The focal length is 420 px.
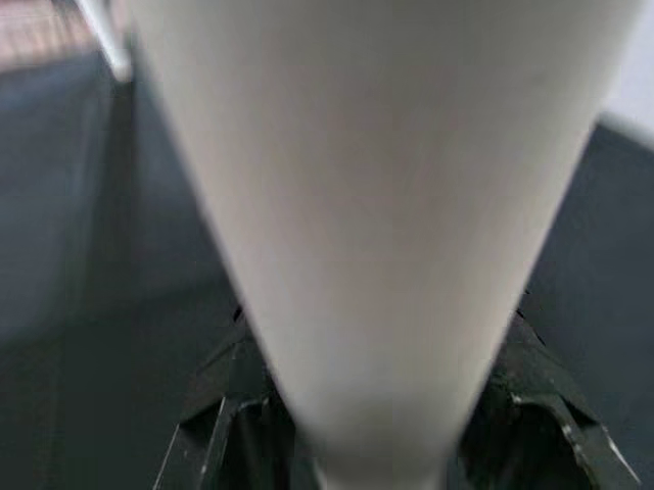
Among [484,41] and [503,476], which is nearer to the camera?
[484,41]

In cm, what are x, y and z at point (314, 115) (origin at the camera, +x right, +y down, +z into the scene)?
(-0.1, -1.4, 4.6)

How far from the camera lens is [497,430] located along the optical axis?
0.06 metres

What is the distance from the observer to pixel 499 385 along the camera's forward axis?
0.205 feet

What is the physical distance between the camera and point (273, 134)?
49mm

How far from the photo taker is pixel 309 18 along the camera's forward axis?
0.04 metres

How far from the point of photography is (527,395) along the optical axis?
0.06 m

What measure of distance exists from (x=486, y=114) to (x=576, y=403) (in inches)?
1.78

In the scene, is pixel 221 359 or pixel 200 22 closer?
pixel 200 22

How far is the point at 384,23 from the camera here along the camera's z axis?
0.04 meters

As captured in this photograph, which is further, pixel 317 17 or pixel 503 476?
pixel 503 476

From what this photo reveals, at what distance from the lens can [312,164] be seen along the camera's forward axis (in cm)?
4.9

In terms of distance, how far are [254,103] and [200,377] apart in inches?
1.85

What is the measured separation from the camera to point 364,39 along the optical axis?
44mm

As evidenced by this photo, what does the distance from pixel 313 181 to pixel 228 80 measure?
0.01 metres

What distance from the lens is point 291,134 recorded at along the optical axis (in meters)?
0.05

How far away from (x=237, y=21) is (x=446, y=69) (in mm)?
24

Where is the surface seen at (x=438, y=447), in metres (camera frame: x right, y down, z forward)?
(0.018, 0.032, 0.065)

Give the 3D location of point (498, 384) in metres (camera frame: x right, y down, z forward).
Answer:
(0.026, 0.022, 0.063)
